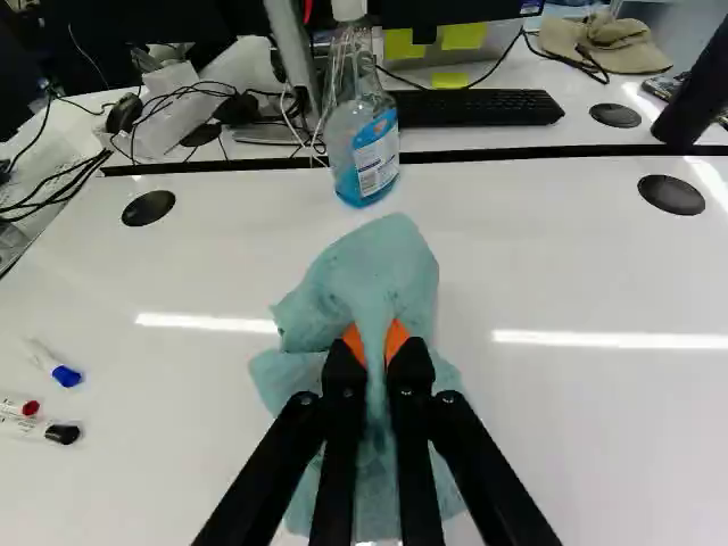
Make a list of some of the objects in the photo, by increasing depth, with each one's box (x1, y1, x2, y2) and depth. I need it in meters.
- clear spray bottle: [322, 0, 399, 207], 0.337 m
- yellow sticky note: [384, 28, 425, 60], 0.490 m
- yellow sticky note: [440, 22, 486, 50], 0.493 m
- black keyboard: [388, 89, 564, 127], 0.497 m
- beige cap: [538, 13, 672, 74], 0.595 m
- yellow sticky note: [431, 73, 469, 89], 0.618 m

